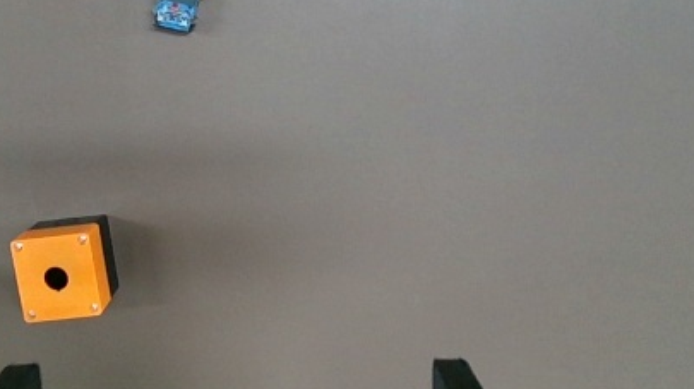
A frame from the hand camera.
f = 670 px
- Measure the width of the orange box at pixel x=65, y=273 from the image. (in cm)
- Looks like 8.9 cm.
- Report the depth value at the orange box at pixel x=65, y=273. (in cm)
- Looks like 59.4 cm.
